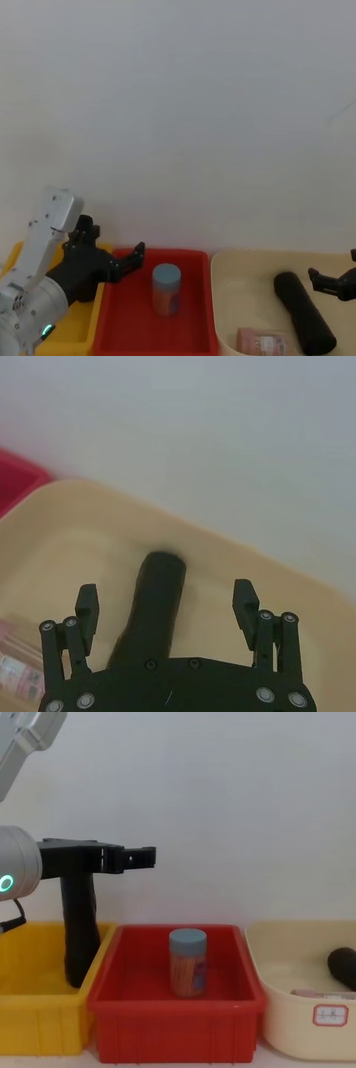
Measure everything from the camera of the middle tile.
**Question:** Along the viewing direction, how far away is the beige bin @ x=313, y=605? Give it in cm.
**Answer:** 33.5 cm

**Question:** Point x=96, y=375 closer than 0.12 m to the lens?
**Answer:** no

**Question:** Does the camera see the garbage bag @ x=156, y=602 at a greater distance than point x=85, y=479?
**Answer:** no

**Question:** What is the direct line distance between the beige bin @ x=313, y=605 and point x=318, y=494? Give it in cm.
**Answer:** 12.8 cm

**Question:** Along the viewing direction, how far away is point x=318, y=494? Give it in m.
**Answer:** 0.265 m

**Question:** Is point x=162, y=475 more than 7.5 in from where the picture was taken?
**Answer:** yes

